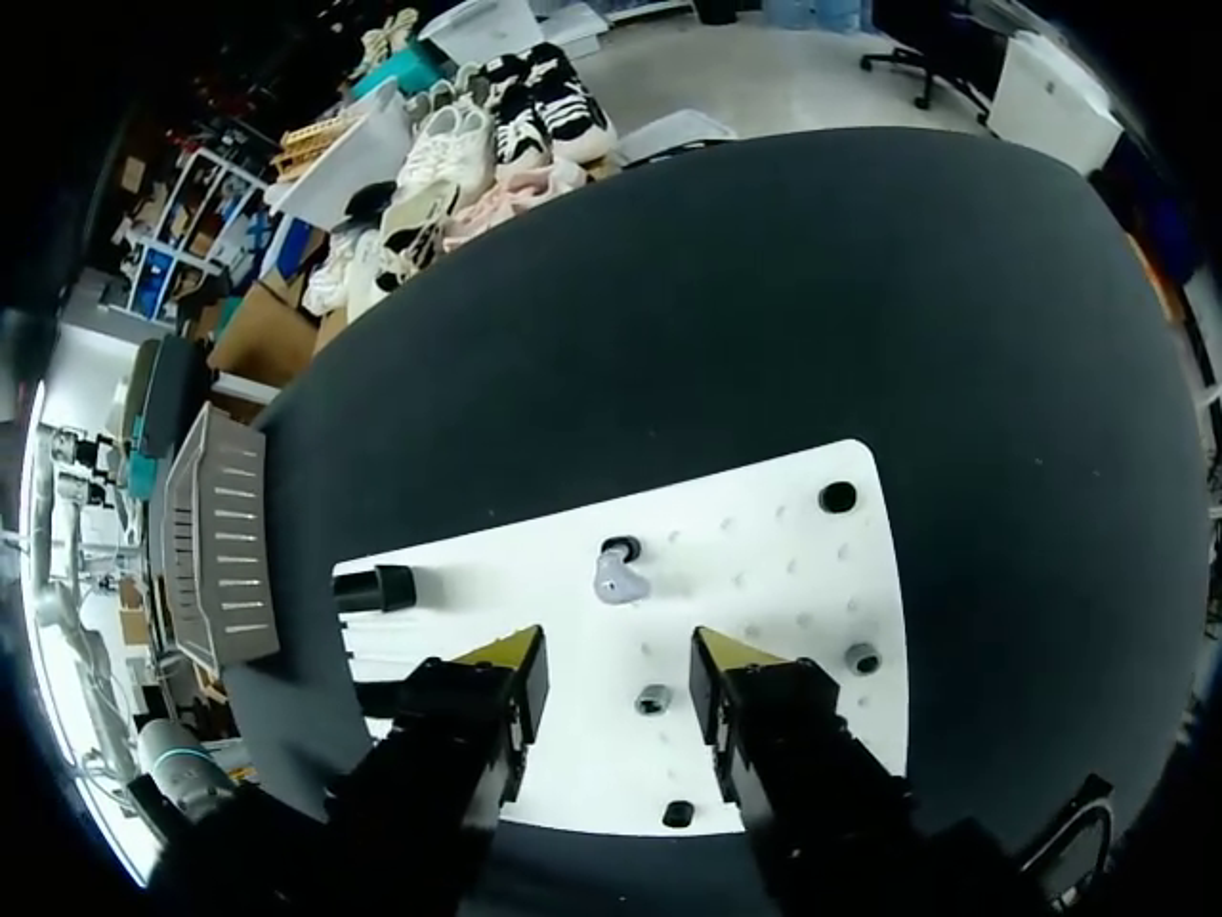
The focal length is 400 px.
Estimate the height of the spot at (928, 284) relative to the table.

0.000 metres.

